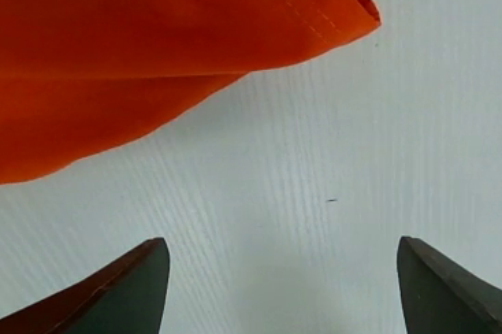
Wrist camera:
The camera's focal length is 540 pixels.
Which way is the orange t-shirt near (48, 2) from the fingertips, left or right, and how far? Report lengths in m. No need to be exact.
left 0.08 metres

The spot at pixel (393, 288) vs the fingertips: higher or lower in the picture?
lower

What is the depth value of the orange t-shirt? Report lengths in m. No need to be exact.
roughly 0.18 metres

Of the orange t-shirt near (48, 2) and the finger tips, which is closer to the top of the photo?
the orange t-shirt near (48, 2)

